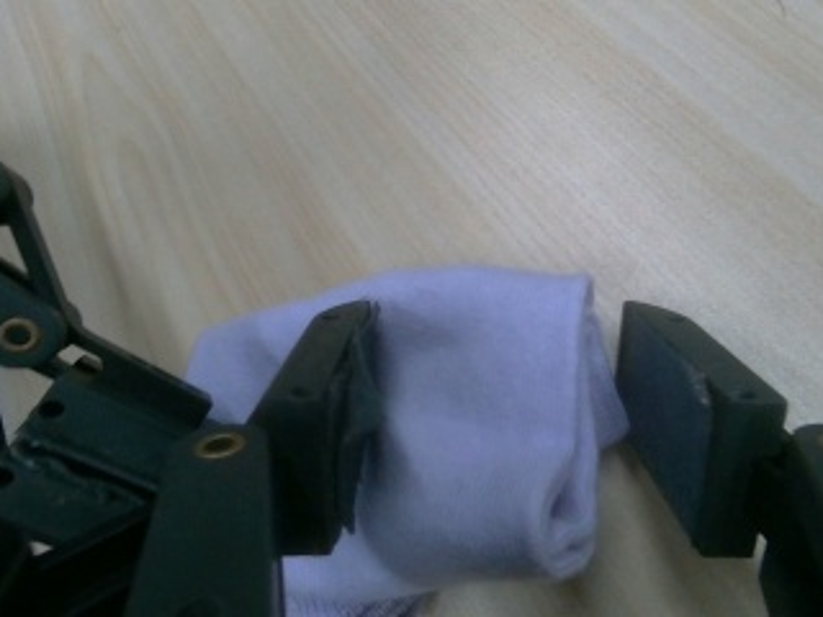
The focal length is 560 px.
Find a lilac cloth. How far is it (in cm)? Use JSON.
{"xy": [502, 410], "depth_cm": 8.1}
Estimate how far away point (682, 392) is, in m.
0.072
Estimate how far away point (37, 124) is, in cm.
19.4
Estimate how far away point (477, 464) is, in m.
0.079
